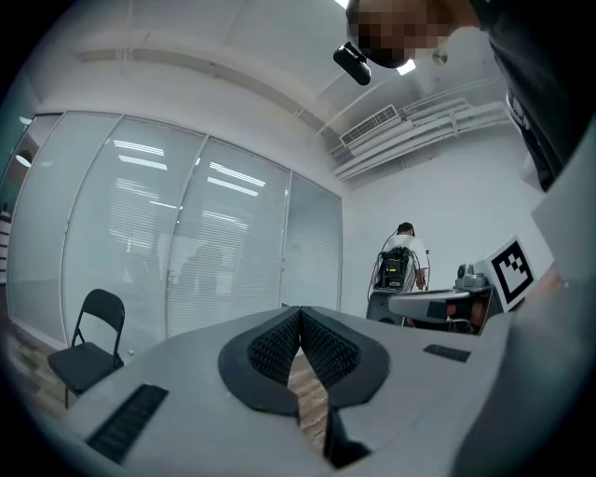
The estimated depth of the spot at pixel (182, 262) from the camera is 3.3 feet.
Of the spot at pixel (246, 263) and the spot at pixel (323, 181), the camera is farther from the spot at pixel (323, 181).
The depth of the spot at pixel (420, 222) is 5.3 feet.
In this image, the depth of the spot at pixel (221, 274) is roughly 3.9 feet.
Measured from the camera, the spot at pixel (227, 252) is 4.1 feet away.
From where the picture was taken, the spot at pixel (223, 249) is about 4.1 feet away.
